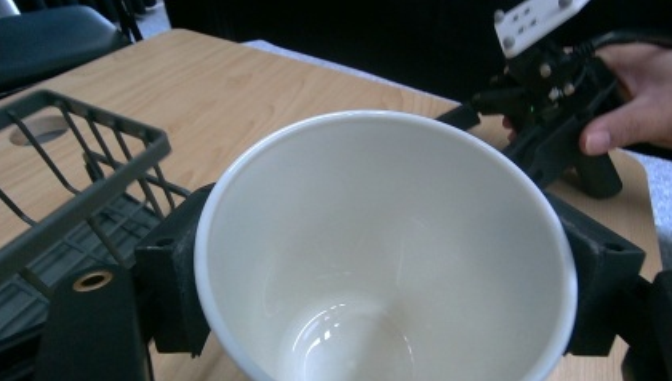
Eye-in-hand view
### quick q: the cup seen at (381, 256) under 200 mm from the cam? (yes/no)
yes

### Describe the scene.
A white cup is held between two black gripper fingers above a light wooden table. A dark wire-style basket sits on the left, and a hand holds a black device with a white plate at the upper right. Part of a dark chair shows in the upper left.

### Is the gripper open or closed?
The gripper's fingers are spread wide, with an object between them.

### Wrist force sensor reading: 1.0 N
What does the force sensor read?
1.0 N

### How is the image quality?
The image is a little soft and grainy, but the main objects are clear.

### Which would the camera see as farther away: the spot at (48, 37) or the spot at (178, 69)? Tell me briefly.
The spot at (48, 37), I'd say.

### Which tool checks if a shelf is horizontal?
A spirit level

